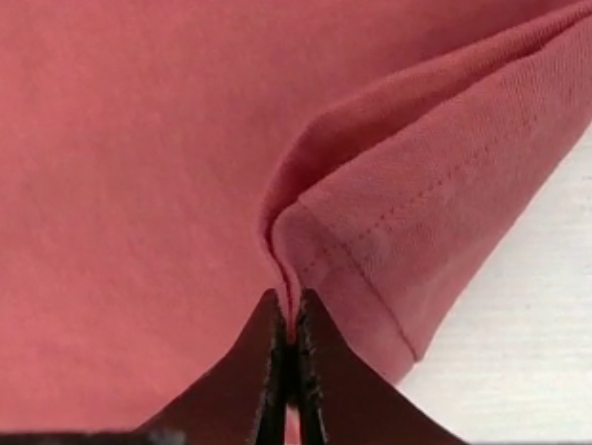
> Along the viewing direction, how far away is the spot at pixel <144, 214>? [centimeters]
20.8
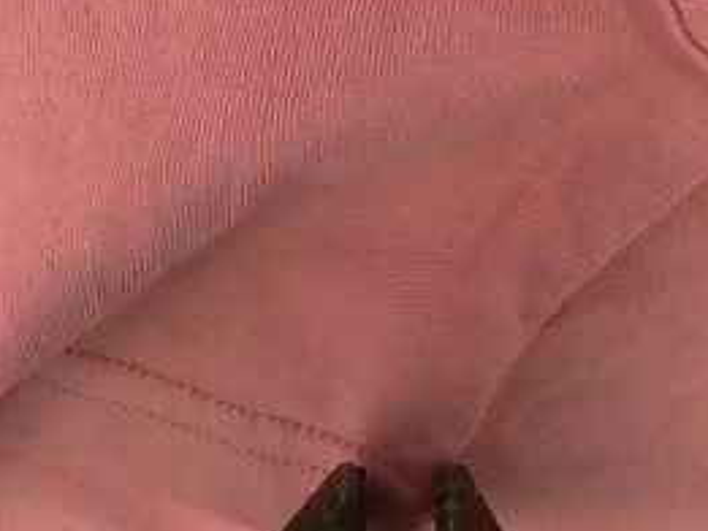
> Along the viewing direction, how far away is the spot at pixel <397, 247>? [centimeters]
13.5
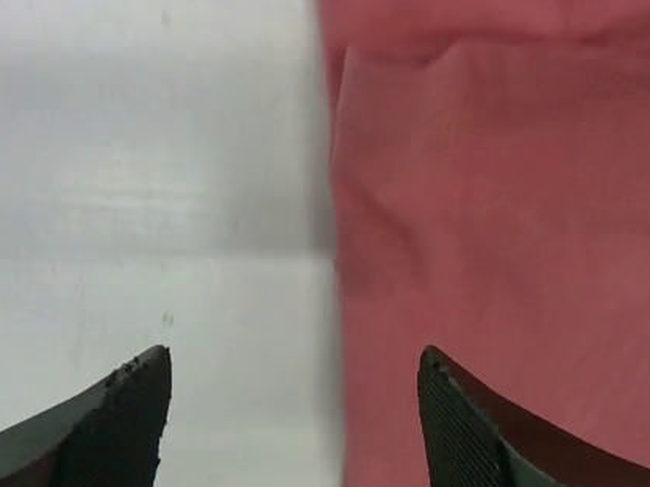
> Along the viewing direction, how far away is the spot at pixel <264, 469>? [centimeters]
25.5
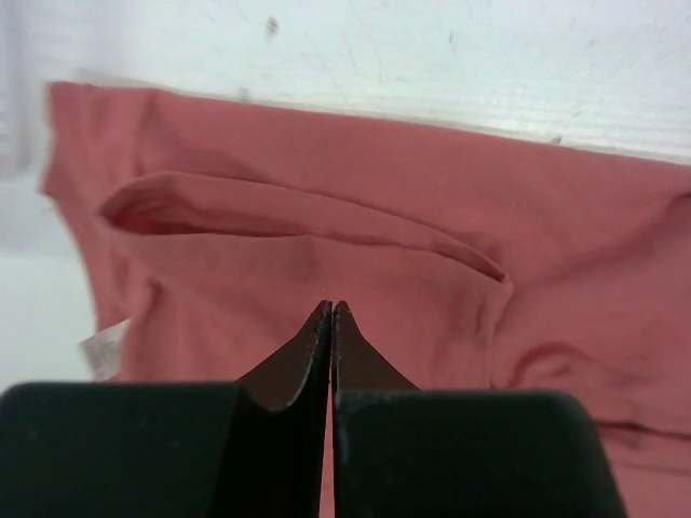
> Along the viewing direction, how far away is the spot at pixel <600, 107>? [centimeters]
17.8
